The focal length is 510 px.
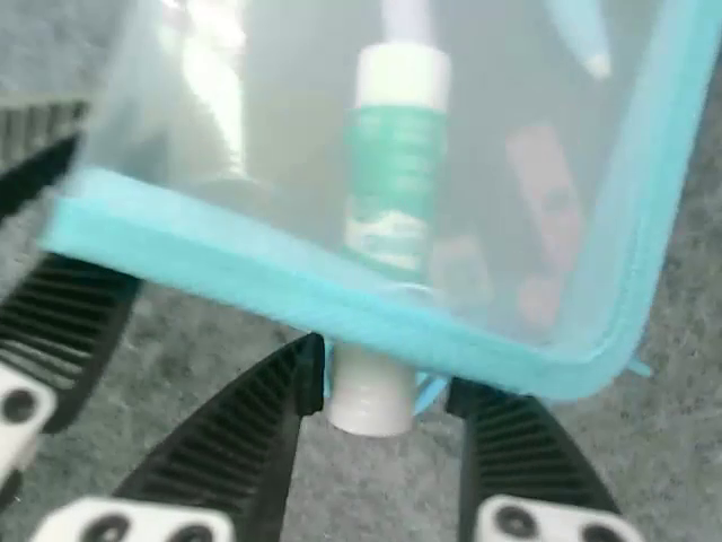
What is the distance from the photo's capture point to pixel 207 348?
0.669 feet

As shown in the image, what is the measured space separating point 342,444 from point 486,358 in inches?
4.91

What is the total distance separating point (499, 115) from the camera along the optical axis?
0.588 feet

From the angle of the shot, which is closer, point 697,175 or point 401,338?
point 401,338

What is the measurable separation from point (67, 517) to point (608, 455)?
215 millimetres

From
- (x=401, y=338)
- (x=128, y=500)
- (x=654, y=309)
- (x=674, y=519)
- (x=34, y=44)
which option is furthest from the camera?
(x=674, y=519)

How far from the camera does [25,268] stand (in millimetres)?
194

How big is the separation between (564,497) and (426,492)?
6.18 inches

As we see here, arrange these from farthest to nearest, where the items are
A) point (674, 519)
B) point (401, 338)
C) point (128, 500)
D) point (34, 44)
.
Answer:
point (674, 519)
point (34, 44)
point (401, 338)
point (128, 500)

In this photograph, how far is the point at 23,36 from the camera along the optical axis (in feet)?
0.557

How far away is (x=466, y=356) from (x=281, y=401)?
1.61 inches

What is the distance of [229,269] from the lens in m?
0.111

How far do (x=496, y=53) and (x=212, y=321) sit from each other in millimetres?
143

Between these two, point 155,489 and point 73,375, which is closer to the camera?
point 155,489

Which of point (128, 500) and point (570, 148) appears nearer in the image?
point (128, 500)

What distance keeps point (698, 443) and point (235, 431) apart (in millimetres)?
214

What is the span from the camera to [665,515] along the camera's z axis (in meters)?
0.231

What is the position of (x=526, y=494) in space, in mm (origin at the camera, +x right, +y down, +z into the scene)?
(25, 36, 83)

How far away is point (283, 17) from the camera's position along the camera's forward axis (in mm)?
169

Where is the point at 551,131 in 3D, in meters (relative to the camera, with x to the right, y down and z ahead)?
(0.063, -0.050, 0.181)

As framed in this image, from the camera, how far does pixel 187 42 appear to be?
6.67 inches

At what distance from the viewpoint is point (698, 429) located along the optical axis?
8.60 inches

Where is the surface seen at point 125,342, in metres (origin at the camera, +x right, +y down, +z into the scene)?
(-0.098, 0.028, 0.203)
